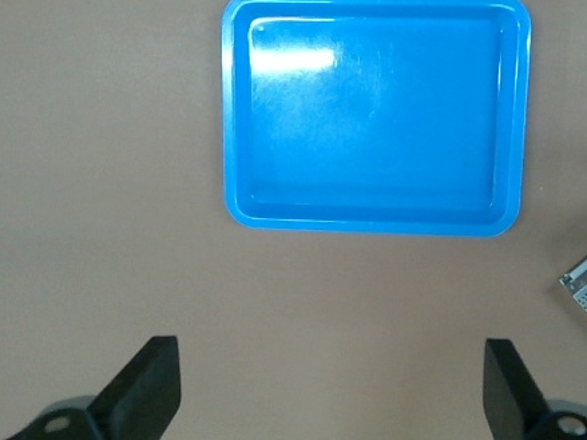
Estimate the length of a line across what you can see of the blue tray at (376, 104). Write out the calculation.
Actual span ≈ 33.2 cm
Edge pixels: (223, 110), (524, 115)
Span in pixels = √((524 - 223)² + (115 - 110)²) = 301 px
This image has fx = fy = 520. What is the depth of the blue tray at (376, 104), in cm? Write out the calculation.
Distance = focal length · actual span / span in pixels = 520 · 33.2 / 301 = 57.4 cm
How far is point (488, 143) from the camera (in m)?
0.594
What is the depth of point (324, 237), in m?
0.622
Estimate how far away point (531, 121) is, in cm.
58.9
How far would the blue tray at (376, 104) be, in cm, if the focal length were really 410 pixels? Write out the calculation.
Distance = focal length · actual span / span in pixels = 410 · 33.2 / 301 = 45.2 cm
